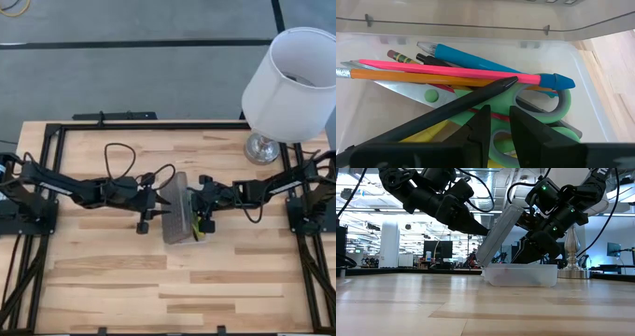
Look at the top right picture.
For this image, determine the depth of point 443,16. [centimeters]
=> 19.1 centimeters
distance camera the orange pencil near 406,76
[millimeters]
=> 113 millimeters
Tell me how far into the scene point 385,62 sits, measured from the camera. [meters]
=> 0.118 meters
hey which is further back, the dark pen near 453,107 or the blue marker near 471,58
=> The blue marker
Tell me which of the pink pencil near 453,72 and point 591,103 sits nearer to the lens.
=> The pink pencil near 453,72
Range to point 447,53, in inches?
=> 5.1 inches
